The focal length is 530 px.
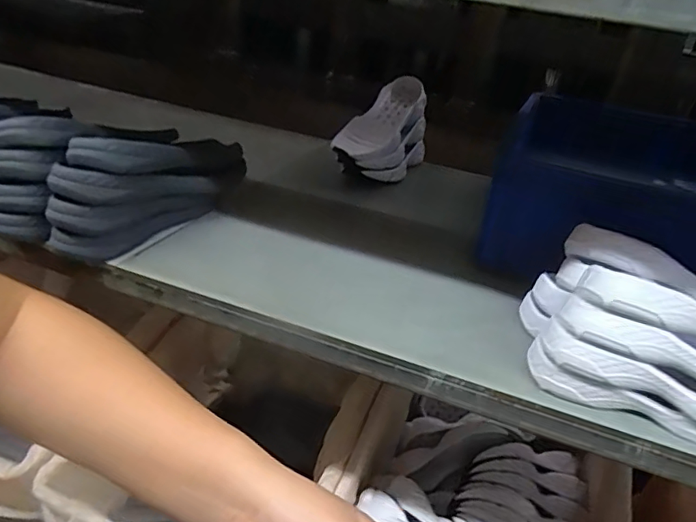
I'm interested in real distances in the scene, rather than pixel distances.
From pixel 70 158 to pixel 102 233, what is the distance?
9.4 cm

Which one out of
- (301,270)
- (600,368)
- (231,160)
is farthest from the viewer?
(231,160)

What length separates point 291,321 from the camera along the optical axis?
2.005 ft

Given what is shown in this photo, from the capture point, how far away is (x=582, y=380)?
1.654 ft

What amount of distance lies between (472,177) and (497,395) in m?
0.61

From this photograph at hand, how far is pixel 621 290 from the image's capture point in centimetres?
47.4

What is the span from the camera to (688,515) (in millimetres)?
1106

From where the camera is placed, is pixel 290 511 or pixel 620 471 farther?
pixel 620 471

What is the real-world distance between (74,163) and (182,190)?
0.13 m

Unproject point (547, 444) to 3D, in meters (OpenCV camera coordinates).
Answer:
(0.412, 0.378, 1.073)

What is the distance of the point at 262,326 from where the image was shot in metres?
0.63

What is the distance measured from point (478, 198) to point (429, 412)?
49.9 centimetres

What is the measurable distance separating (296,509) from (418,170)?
857 mm

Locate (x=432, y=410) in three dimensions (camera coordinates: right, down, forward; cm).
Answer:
(18.9, 33.3, 118.3)

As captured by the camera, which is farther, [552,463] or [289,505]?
[552,463]

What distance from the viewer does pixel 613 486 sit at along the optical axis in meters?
1.00

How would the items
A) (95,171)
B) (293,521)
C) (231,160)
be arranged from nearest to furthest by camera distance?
(293,521) < (95,171) < (231,160)

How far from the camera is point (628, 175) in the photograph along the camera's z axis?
0.98m

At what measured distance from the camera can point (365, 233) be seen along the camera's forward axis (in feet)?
2.81

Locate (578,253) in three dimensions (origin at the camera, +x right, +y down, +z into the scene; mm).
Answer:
(255, -8, 573)

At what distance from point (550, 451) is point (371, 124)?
752 mm

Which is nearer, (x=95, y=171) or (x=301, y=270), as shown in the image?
(x=95, y=171)

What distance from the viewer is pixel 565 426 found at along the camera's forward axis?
51.9cm
